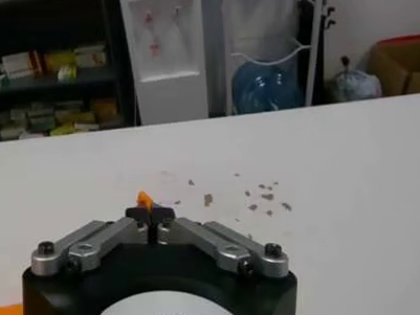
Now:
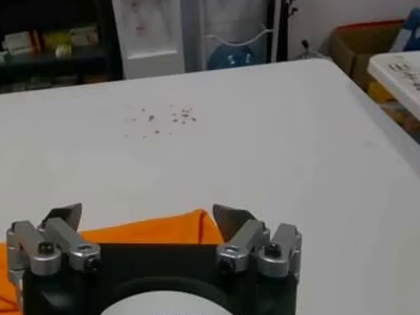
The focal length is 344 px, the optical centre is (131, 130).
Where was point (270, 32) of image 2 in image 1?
[307, 49]
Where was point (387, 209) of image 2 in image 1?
out of view
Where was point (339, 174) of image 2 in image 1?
out of view
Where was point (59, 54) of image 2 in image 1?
[62, 78]
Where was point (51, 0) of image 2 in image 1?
[54, 17]
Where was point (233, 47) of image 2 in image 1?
[262, 66]
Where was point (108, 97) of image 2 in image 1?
[127, 159]
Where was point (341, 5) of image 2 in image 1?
[385, 16]
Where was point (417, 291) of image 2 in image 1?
out of view
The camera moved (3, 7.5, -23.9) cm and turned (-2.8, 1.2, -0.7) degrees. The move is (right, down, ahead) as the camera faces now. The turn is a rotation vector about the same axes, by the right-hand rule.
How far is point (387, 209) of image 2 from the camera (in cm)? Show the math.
Match in image 1: out of view, so can't triangulate
Depth ≈ 35.6 cm
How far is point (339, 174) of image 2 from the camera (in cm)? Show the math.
Match in image 1: out of view, so can't triangulate
Depth ≈ 40.5 cm
